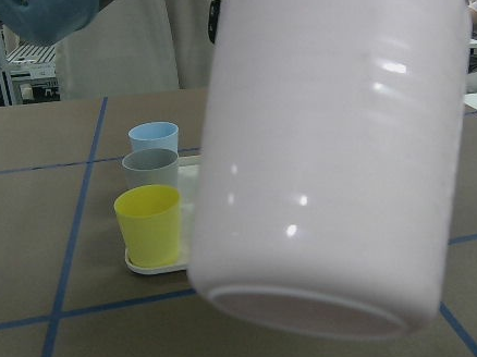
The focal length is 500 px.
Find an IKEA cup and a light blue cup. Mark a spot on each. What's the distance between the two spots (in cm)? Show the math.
IKEA cup: pixel (155, 223), depth ≈ 57.1 cm
Light blue cup: pixel (159, 134), depth ≈ 82.8 cm
Offset across the image ≈ 10.5 cm
Depth offset = 82.8 − 57.1 = 25.7 cm
Total distance = √(offset across the image² + depth offset²) = √(10.5² + 25.7²) = 27.8 cm
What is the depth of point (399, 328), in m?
0.129
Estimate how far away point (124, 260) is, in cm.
62.9
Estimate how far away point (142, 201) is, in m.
0.624
